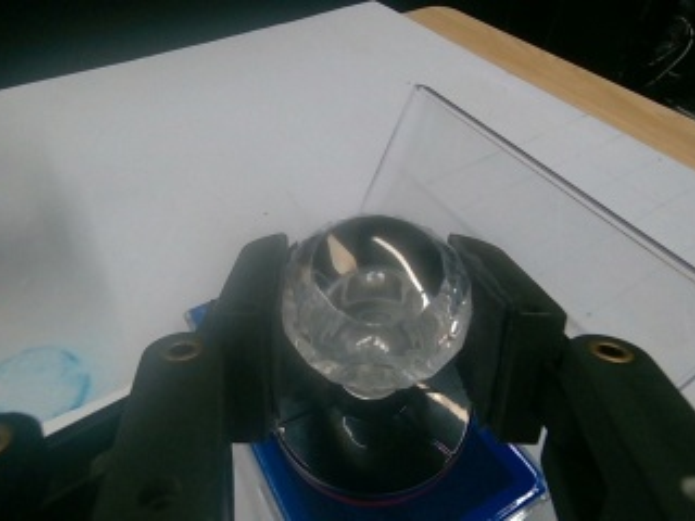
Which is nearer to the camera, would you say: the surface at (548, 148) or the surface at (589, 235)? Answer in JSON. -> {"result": "surface at (589, 235)"}
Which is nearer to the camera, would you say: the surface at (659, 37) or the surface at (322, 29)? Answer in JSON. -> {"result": "surface at (322, 29)"}
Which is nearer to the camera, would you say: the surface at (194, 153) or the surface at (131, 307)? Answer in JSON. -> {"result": "surface at (131, 307)"}
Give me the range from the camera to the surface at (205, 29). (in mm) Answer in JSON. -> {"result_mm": 516}
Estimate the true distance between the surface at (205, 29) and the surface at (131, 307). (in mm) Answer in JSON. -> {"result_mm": 405}
